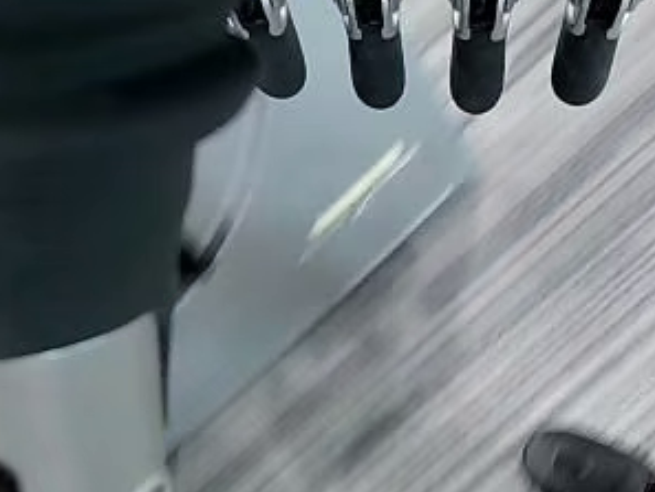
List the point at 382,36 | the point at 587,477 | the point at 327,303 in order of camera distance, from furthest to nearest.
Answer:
the point at 327,303, the point at 587,477, the point at 382,36

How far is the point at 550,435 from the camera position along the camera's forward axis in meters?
0.53

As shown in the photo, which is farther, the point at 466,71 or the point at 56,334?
the point at 466,71

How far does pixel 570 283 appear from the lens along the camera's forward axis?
564 millimetres

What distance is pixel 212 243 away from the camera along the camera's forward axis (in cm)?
46.8

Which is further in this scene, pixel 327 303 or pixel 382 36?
pixel 327 303

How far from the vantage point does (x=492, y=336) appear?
575 millimetres

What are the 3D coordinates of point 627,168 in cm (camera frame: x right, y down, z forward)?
(25.9, -6.8, 57.7)

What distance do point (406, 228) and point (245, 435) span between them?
0.24m

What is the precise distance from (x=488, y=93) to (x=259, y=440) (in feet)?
1.61

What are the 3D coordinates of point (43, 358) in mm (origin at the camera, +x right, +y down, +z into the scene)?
(-22, 9, 59)

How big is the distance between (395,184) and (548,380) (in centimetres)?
20.5

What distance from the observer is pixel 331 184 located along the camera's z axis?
51.0cm

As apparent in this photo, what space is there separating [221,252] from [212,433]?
0.24m

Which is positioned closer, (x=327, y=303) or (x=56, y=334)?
(x=56, y=334)

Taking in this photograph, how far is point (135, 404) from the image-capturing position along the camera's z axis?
0.07 m

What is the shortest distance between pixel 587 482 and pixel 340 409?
218 millimetres

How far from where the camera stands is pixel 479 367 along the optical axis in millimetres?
572

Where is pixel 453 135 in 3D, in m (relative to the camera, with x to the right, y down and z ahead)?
(0.115, -0.101, 0.631)

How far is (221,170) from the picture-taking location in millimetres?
429

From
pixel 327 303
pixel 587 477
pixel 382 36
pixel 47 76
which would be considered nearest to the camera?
pixel 47 76

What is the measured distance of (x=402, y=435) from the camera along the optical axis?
22.81 inches

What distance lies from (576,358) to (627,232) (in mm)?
116
